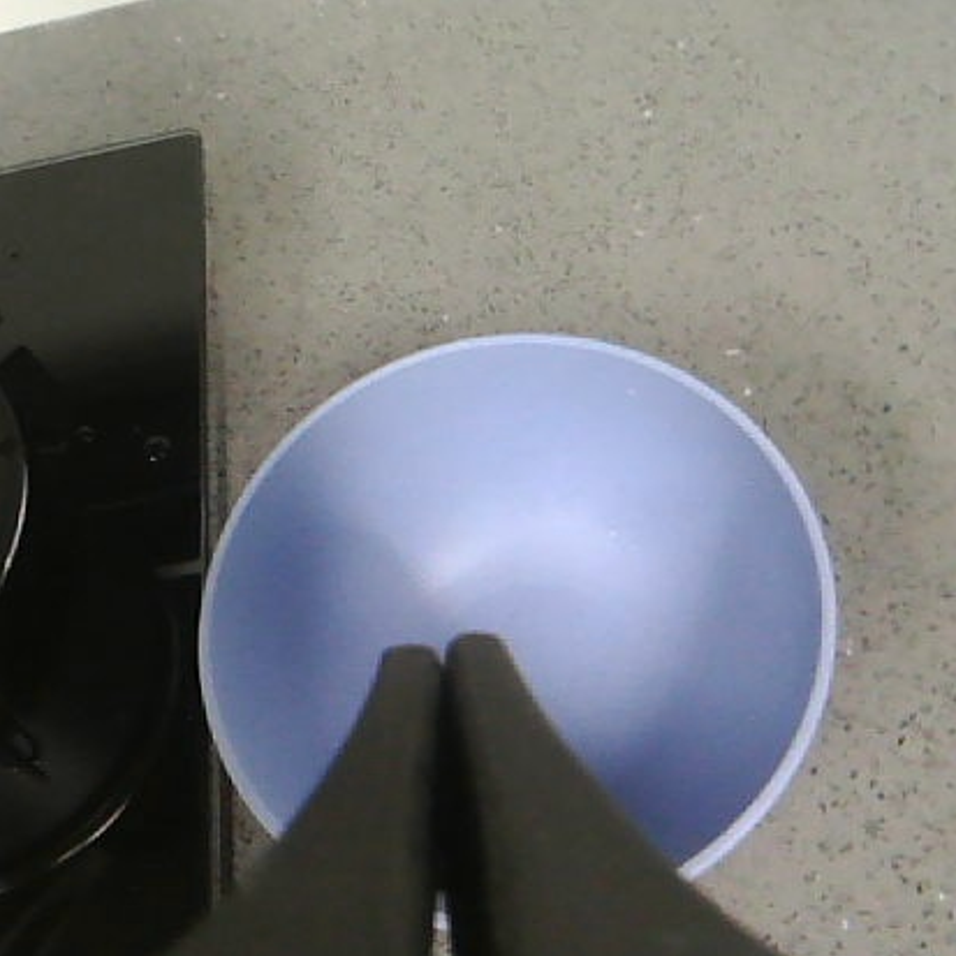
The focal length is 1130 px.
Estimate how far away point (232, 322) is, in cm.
42.8
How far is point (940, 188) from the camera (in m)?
0.41
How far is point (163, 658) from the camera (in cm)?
35.2
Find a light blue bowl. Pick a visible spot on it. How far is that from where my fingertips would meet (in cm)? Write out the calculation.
Where the fingertips would meet: at (455, 725), depth ~ 11.7 cm
Light blue bowl: at (549, 494), depth ~ 34.1 cm
Forward = object depth - fingertip depth = 34.1 - 11.7 = 22.4 cm
Right of the fingertips ~ 3.0 cm
Down from the fingertips ~ -0.9 cm
Total distance = sqrt(forward**2 + right**2 + down**2) = sqrt(22.4**2 + 3.0**2 + (-0.9)**2) = 22.6 cm
